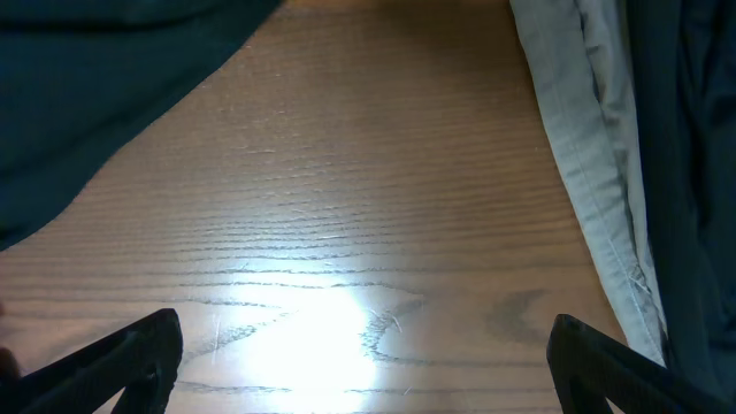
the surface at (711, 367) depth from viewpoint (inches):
8.8
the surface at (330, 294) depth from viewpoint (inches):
9.7
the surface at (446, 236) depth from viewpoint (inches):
9.4
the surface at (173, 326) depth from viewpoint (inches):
3.6
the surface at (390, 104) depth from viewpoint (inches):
8.8
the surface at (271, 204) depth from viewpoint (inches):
9.2
